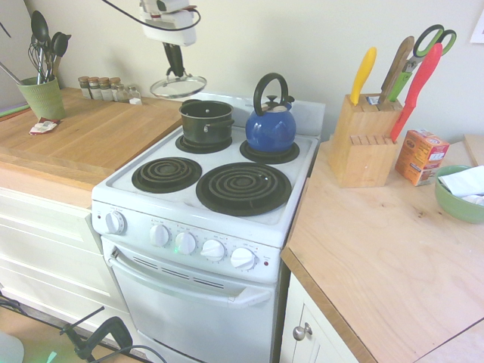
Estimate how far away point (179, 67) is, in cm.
83.1
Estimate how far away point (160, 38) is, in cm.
78.8
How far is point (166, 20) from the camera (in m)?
0.73
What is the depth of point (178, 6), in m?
0.68
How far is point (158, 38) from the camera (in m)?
0.80
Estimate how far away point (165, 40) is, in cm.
77.8
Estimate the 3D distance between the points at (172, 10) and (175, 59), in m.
0.14
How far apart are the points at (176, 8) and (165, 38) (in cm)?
10.1
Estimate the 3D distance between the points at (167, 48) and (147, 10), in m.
0.11
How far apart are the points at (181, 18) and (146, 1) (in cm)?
9.5
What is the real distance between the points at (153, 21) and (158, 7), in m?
0.09
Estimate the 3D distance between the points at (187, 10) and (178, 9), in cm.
2.7
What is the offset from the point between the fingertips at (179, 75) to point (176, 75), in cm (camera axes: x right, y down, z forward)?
-0.7, 0.2, -0.7
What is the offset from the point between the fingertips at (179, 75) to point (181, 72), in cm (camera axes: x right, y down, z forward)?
0.7, -0.2, -1.1
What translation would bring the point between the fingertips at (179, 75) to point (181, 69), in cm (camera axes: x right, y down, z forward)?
1.0, -1.1, -1.6
